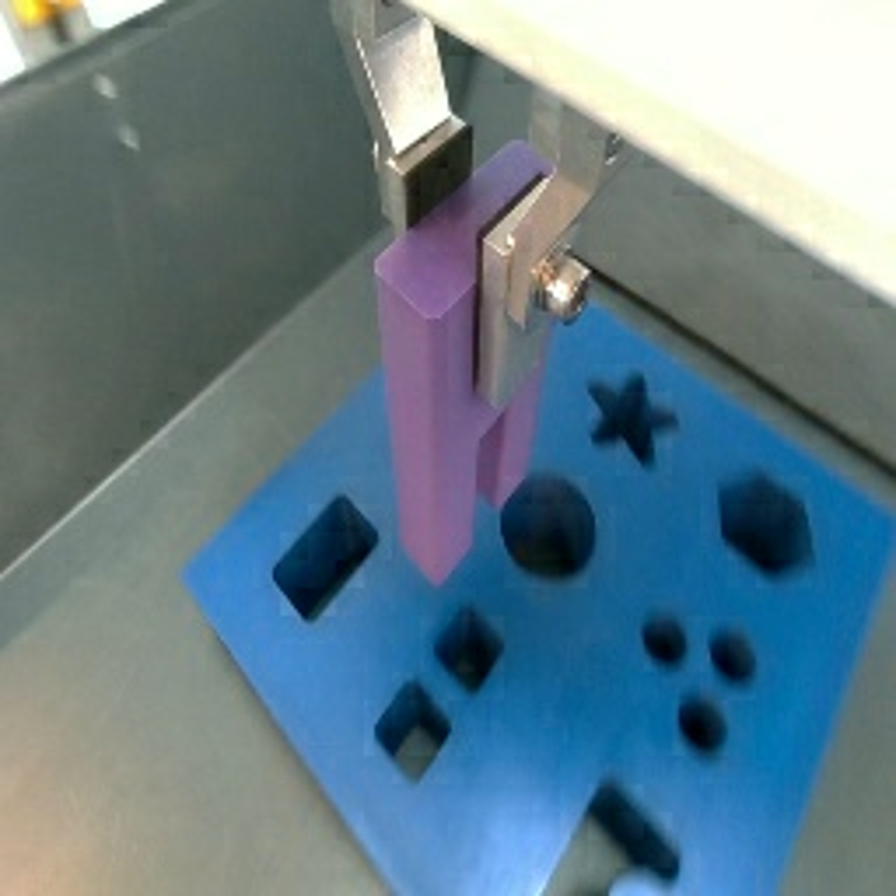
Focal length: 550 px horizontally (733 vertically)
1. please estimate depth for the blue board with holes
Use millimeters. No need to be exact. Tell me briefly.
Estimated at 232 millimetres.
